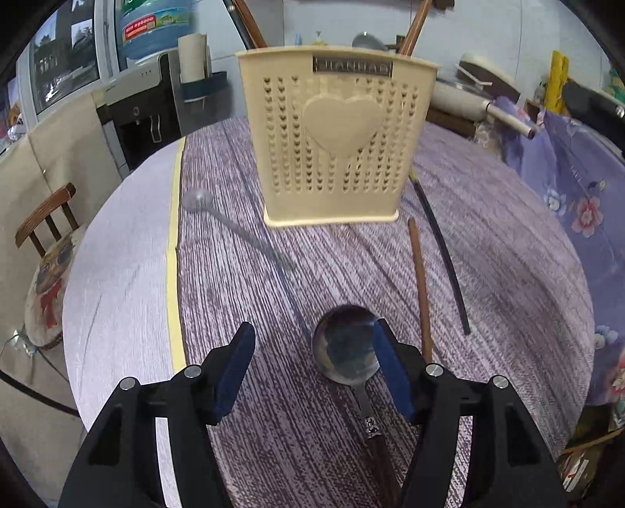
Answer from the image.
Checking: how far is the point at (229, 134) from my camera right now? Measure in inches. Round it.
16 in
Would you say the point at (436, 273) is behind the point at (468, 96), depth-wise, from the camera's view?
no
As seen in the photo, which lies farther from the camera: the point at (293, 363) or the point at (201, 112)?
the point at (201, 112)
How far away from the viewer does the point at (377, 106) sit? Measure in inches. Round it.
5 in
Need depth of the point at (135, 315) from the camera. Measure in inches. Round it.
6 in
